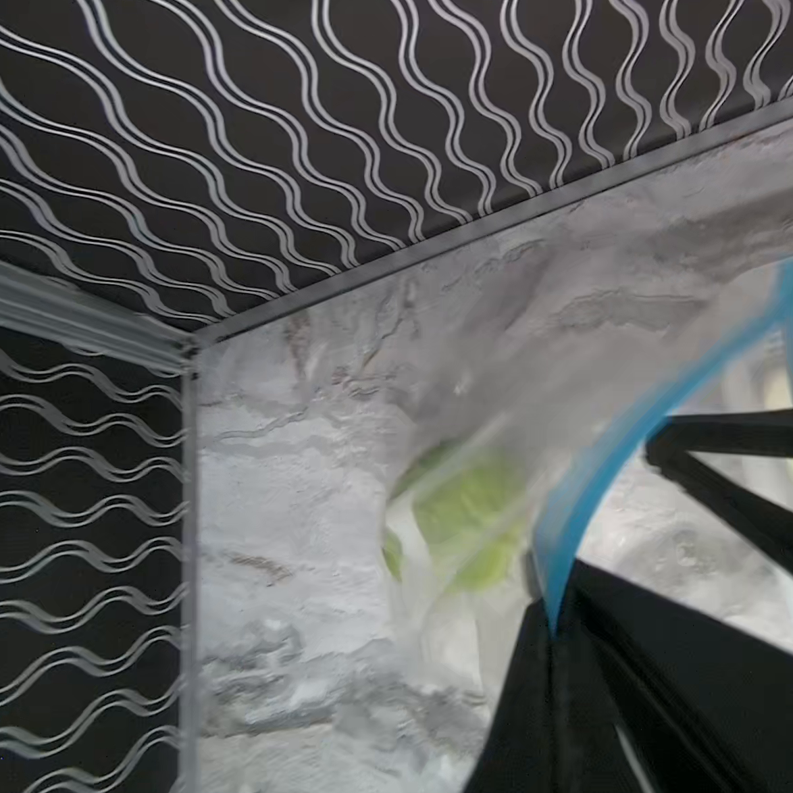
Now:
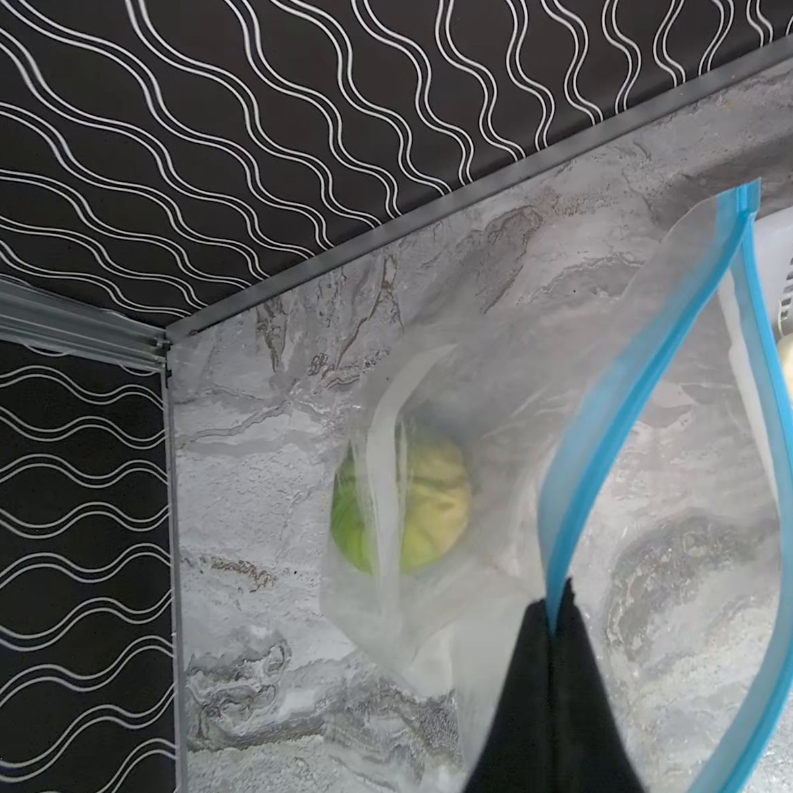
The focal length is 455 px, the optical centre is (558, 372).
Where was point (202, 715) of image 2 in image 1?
[214, 703]
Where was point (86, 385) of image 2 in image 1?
[117, 384]
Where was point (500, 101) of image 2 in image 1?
[522, 145]
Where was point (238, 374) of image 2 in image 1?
[263, 380]
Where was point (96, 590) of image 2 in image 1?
[116, 579]
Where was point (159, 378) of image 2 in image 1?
[181, 380]
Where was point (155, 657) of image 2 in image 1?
[164, 648]
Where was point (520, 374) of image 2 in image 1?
[530, 393]
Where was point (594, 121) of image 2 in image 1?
[605, 166]
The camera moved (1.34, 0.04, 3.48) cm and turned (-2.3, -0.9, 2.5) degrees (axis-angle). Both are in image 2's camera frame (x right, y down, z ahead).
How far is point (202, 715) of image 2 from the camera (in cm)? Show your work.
Same point in image 1: (214, 703)
Lens distortion: small, but non-square pixels can throw off triangulation
Depth ≈ 37.9 cm
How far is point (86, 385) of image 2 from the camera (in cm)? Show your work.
Same point in image 1: (117, 384)
Lens distortion: small
With the camera's turn undone = (117, 384) rotated by (2.3, 0.9, -2.5) degrees = (132, 384)
Disparity in x = 132 - 86 = 46 px
Pixels from centre = 132 - 558 = -426 px
Depth = (focal length * move right - pixels from centre * move ahead) / disparity = (455 * 1.34 - (-426) * 3.48) / 46 = (609.7 - (-1482.48)) / 46 = 2092.18 / 46 = 45.5 cm
